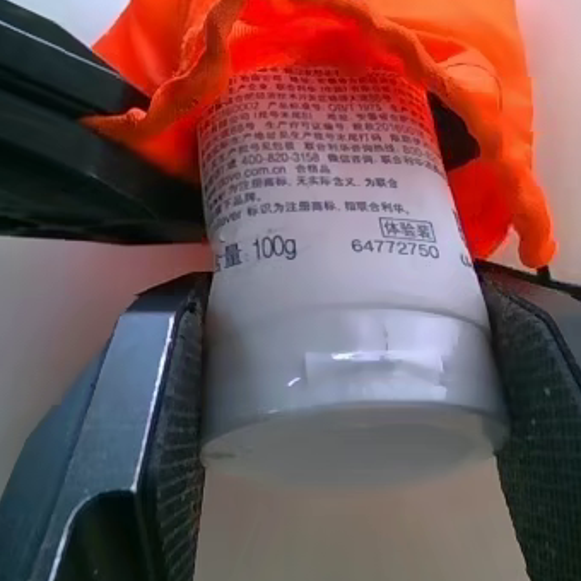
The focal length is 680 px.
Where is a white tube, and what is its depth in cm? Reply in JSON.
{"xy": [354, 371], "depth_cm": 7.2}
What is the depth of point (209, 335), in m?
0.08
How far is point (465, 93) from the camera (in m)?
0.09
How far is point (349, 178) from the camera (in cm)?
8.9
